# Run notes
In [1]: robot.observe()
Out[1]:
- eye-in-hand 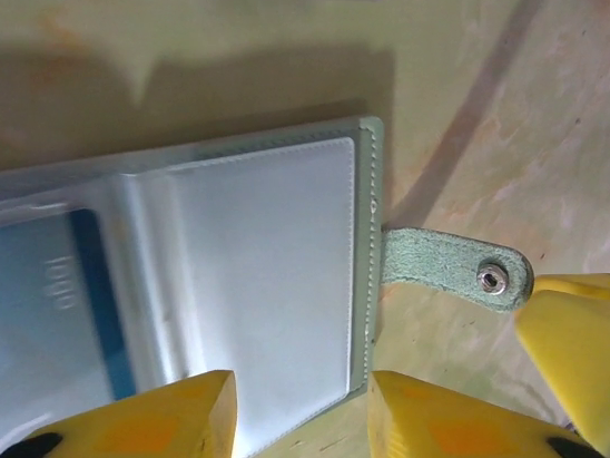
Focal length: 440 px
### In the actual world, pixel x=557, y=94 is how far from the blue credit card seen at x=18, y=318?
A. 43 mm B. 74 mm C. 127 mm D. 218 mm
D

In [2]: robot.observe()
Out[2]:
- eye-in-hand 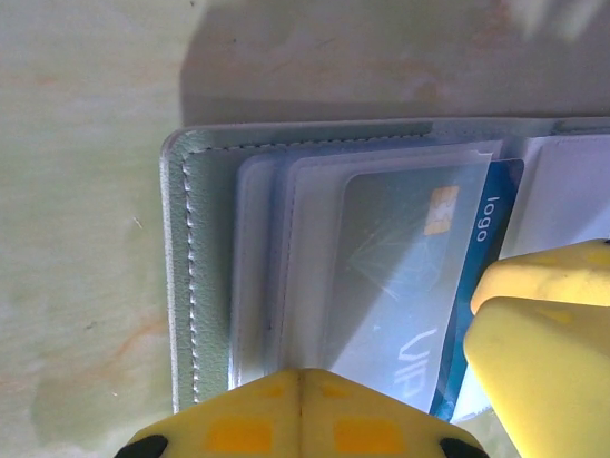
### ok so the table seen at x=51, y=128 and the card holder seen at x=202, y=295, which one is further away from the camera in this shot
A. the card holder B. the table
A

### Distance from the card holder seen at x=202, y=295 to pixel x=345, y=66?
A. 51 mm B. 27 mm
A

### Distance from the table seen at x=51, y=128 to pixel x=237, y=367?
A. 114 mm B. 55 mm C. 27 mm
B

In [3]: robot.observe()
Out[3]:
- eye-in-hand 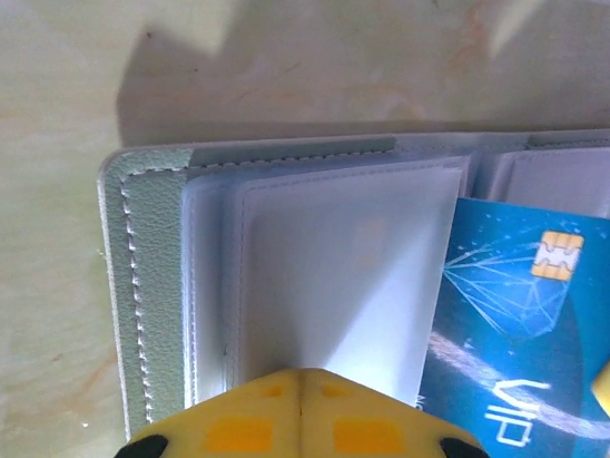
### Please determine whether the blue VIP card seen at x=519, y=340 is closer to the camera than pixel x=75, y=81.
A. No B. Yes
A

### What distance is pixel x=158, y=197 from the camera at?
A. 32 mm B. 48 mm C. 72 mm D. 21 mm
C

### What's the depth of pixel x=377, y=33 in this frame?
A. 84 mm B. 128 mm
A

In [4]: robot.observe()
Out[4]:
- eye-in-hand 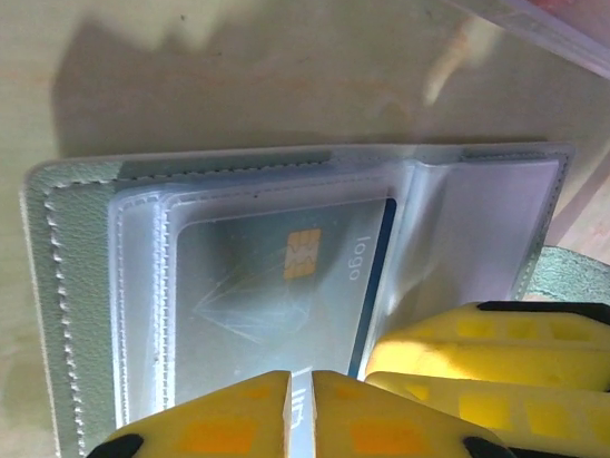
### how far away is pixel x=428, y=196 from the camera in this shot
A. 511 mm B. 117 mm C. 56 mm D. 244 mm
B

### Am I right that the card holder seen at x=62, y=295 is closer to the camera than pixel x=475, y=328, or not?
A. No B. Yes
B

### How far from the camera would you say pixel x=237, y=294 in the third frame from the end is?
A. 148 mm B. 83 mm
B

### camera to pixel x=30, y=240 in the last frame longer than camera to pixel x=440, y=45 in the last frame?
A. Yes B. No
B

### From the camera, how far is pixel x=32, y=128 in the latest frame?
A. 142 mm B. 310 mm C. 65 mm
C

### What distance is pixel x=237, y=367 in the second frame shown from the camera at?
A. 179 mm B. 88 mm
B

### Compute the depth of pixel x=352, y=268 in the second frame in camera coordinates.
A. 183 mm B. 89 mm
B

